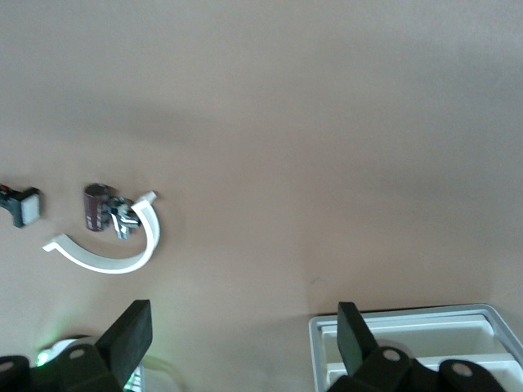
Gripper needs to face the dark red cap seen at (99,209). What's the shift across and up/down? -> 20.5 cm left, 2.7 cm up
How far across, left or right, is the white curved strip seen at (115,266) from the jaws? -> 21.6 cm left
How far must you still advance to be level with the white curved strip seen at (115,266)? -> 30.9 cm
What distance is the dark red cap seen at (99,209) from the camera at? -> 41.0 cm
